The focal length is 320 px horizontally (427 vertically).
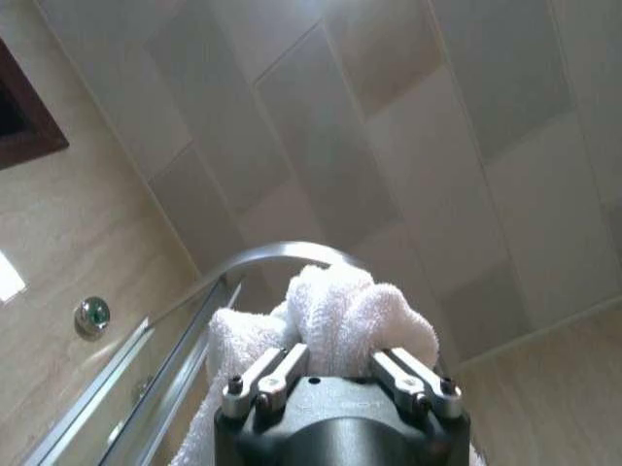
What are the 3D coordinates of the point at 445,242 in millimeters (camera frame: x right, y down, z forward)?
(495, 20, 1195)

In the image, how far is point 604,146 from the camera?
3.313 feet

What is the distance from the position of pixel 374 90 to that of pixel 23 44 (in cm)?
120.2

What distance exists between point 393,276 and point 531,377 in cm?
55.9

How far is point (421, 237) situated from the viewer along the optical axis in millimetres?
1205

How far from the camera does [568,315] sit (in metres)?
1.199

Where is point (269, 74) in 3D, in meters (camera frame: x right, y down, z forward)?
(-0.161, -0.425, 1.110)

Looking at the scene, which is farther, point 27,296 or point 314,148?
point 314,148

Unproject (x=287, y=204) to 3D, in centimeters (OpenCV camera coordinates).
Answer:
(-11.1, -9.1, 124.4)

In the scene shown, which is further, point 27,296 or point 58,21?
point 58,21

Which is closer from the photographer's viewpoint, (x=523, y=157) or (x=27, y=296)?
(x=27, y=296)

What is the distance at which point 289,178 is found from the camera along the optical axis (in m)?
1.211

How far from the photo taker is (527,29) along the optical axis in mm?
951

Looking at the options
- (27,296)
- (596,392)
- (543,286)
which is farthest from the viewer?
(543,286)

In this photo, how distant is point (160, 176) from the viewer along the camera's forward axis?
1.284 m

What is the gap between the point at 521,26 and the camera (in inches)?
37.45

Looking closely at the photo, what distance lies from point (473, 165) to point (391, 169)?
28.1 centimetres

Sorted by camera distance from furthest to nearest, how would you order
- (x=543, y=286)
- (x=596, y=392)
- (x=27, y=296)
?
(x=543, y=286), (x=596, y=392), (x=27, y=296)

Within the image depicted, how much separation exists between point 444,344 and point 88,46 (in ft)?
5.431

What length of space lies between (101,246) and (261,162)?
1.948 ft

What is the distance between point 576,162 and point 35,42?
6.186 feet

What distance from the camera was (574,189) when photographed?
3.485 feet

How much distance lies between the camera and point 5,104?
3.173 feet
